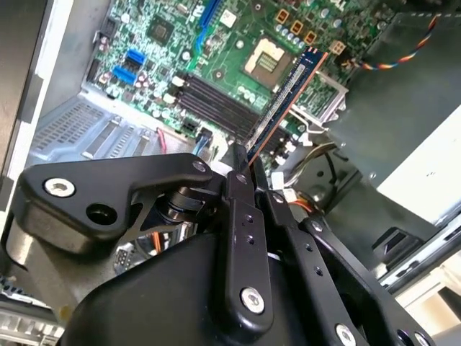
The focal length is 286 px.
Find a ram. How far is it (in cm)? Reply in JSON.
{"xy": [288, 101], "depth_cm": 13.6}
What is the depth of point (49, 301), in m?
0.067
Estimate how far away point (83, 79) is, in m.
0.305
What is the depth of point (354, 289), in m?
0.093
